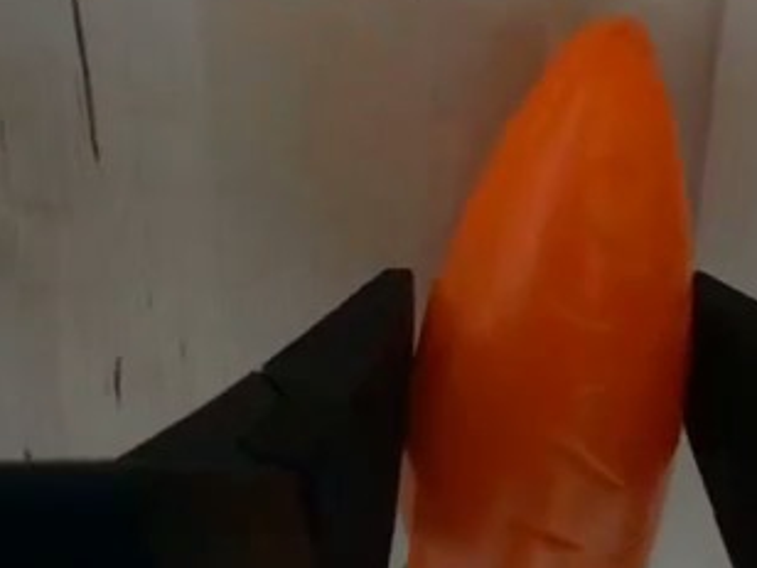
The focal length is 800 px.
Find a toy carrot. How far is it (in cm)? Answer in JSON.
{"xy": [556, 325], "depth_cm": 8.4}
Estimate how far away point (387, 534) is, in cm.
8.6
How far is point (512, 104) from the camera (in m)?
0.101
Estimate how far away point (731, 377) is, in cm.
8.5
